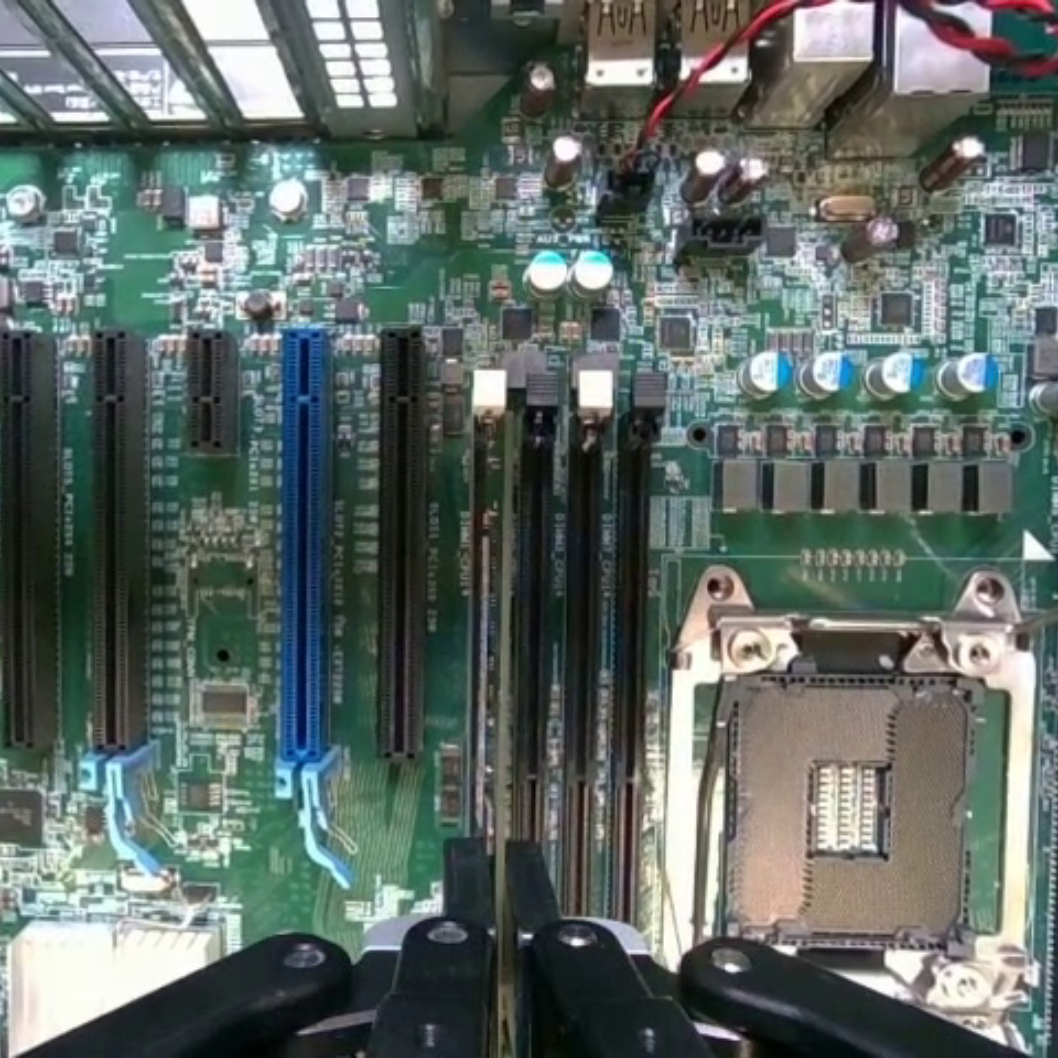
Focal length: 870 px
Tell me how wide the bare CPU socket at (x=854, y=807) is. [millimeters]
49
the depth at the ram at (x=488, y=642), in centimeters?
18.8
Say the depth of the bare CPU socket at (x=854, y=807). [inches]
7.3
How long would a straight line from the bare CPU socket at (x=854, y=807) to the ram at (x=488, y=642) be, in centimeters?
8.6
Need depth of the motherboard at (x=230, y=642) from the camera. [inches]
7.6
